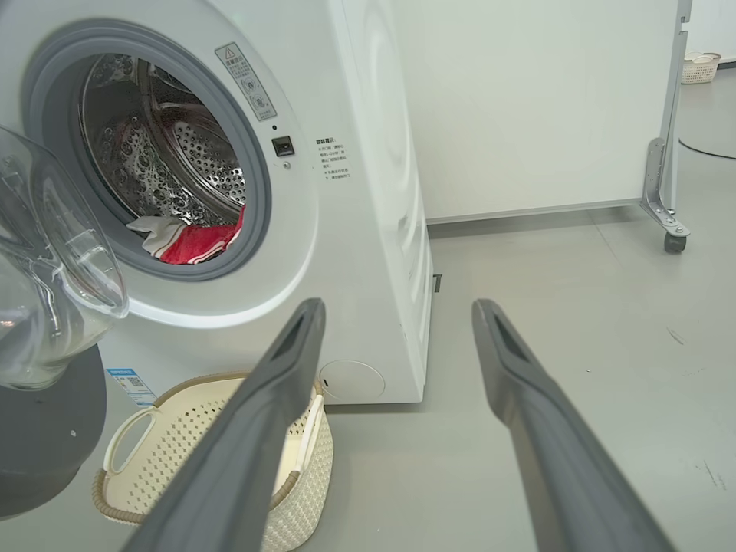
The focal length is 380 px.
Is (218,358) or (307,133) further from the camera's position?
(218,358)

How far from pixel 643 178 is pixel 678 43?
28.3cm

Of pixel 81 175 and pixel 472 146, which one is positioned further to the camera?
pixel 472 146

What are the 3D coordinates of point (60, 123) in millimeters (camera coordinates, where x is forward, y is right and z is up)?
(511, -407, 202)

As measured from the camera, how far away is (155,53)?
16.04 inches

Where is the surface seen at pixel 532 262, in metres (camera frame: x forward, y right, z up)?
(0.904, 0.403, 0.034)

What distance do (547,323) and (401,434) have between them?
36.3cm

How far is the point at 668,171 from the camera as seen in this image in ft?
2.863

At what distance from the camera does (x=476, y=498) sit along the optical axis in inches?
17.88

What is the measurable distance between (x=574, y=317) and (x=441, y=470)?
1.345 feet

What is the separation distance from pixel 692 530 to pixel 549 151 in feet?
2.649

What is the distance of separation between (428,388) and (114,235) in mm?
550

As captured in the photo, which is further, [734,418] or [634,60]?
[634,60]

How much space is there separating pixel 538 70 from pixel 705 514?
2.822ft

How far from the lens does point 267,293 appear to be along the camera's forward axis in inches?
21.27

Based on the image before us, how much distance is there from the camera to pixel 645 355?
23.07 inches

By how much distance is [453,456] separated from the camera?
1.685 ft

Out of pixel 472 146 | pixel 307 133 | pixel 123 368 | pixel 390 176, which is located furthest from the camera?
pixel 472 146

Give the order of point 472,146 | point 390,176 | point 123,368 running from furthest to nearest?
point 472,146 > point 123,368 > point 390,176

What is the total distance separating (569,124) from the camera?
0.874 m

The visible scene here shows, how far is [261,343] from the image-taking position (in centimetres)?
57.5

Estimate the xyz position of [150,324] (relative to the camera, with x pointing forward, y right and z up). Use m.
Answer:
(0.599, -0.346, -0.078)

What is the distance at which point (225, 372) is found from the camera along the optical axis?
59.0 cm
